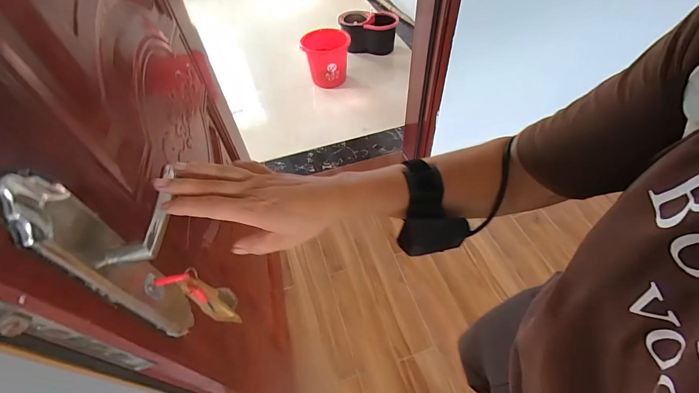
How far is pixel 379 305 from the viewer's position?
52.97 inches

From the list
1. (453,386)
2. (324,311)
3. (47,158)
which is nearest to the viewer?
(47,158)

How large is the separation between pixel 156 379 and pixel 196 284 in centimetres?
16.4

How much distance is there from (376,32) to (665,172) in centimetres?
270.3

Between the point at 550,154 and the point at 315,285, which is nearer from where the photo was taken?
the point at 550,154

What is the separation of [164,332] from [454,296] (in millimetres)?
1195

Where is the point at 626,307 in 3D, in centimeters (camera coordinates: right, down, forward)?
(18.2, 7.3, 21.4)

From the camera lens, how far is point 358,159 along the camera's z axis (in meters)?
1.90

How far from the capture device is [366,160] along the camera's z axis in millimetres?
1876

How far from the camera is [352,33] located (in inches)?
100.85

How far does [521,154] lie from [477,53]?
1.27 m

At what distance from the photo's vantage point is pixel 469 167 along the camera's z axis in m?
0.35

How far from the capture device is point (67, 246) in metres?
0.27

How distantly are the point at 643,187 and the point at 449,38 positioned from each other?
136.8 cm

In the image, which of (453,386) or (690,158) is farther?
(453,386)

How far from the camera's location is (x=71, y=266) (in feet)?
0.89

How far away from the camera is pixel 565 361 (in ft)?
0.89

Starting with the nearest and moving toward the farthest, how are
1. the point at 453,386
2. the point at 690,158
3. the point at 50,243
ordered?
the point at 690,158 → the point at 50,243 → the point at 453,386

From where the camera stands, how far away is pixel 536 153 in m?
0.31

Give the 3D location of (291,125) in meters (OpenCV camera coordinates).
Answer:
(-0.339, -0.415, 1.906)

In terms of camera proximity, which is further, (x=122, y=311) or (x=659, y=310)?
(x=122, y=311)

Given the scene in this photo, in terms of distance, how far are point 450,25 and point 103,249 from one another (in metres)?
1.42

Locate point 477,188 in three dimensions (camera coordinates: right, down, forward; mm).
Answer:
(136, -9, 347)
